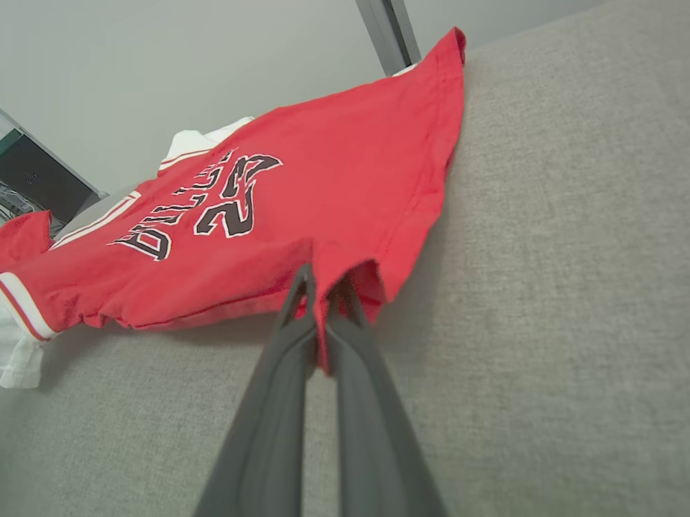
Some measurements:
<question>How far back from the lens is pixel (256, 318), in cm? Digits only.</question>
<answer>19.8</answer>
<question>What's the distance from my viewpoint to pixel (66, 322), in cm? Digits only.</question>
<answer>24.3</answer>
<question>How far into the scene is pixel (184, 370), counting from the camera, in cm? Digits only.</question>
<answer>20.0</answer>
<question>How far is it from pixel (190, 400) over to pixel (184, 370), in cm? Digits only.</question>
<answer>2.0</answer>
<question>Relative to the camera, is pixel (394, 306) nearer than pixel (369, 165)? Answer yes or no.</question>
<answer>Yes</answer>
